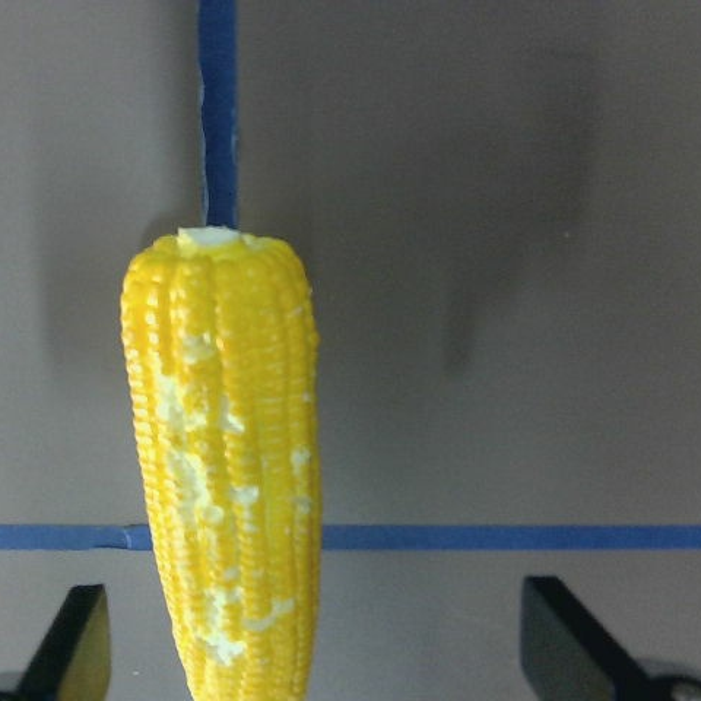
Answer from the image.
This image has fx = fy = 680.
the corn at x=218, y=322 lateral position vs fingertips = 2.1 cm to the left
